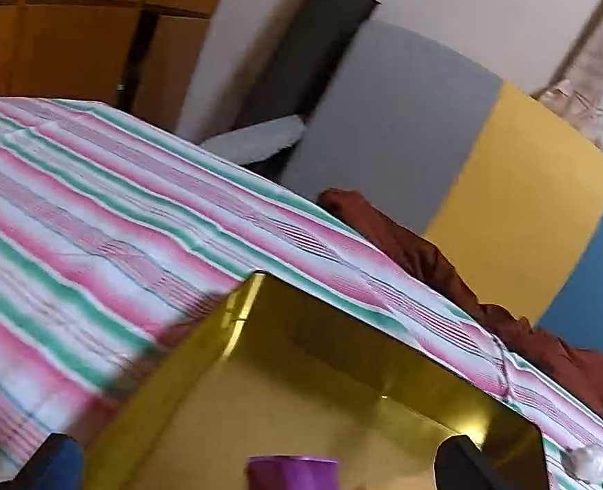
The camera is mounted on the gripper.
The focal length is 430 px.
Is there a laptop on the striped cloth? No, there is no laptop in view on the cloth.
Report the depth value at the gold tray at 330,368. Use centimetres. around 33.0cm
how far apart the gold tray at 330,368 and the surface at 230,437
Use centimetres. around 11.3cm
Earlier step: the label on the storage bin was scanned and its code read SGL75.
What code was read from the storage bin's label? The code was SGL75.
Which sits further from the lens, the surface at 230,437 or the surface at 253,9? the surface at 253,9
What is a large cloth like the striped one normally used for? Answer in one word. Covering
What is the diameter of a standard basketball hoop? About 46 centimetres (18 inches)
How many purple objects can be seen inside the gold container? There is one purple object inside it.
